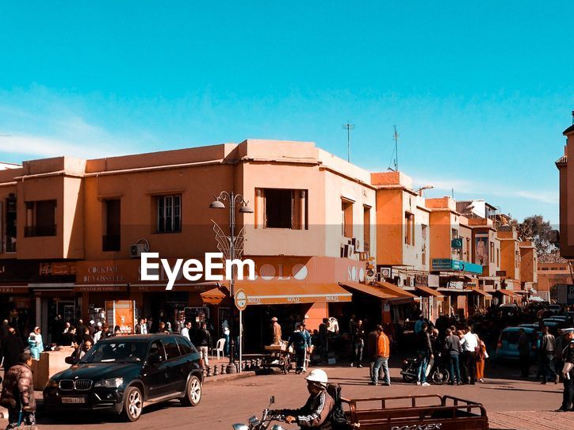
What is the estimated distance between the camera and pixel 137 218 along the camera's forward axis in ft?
114

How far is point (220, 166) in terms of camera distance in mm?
33163

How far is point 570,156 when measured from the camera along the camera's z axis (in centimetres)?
2870

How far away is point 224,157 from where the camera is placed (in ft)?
109

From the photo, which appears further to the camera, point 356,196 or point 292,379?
point 356,196

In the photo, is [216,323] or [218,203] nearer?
[218,203]

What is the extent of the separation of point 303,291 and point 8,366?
15.0m

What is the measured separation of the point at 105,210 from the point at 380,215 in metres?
14.7

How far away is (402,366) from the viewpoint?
1030 inches

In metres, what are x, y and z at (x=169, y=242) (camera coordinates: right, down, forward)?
(-4.93, 1.17, 33.66)

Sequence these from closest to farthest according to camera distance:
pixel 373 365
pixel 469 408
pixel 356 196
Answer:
1. pixel 469 408
2. pixel 373 365
3. pixel 356 196

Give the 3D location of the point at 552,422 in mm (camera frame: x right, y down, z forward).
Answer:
(4939, 3861, 14914)

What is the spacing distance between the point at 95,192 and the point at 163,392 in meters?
20.5

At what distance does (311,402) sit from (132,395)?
7896 millimetres

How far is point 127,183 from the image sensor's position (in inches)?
1384

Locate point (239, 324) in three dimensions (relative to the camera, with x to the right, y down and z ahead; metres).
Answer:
(-1.68, 3.88, 28.37)

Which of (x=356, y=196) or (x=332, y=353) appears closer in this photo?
(x=332, y=353)

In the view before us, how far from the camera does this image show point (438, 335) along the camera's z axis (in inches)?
932

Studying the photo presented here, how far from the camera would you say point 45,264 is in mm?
35874

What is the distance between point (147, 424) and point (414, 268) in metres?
31.7

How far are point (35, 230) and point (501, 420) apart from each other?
26.5 metres

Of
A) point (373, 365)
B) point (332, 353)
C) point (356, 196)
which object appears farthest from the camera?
point (356, 196)

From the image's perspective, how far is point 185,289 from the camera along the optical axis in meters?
32.5
